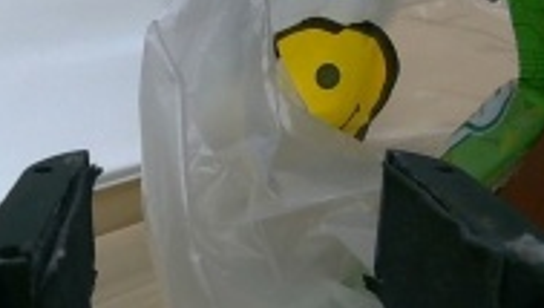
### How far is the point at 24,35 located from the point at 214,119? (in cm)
23.0

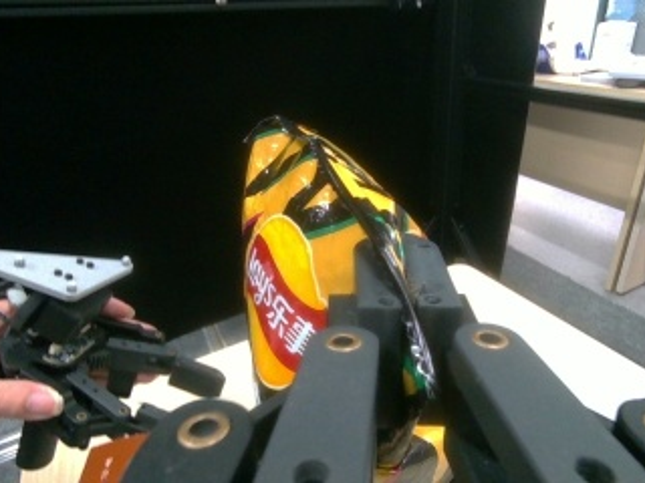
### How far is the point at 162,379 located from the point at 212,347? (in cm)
97.0

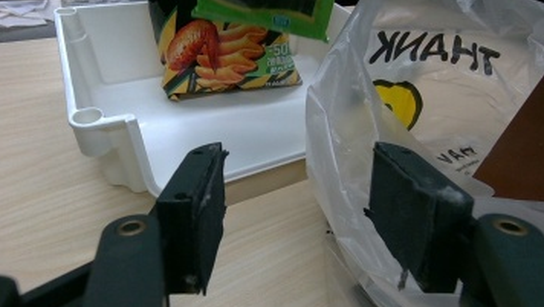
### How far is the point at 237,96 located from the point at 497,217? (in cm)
31.4

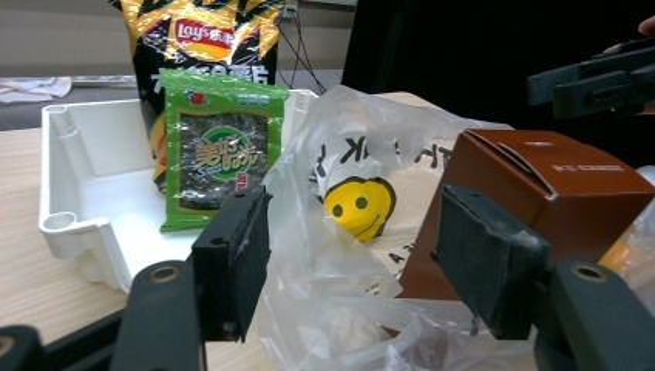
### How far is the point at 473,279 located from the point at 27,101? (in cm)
233.0

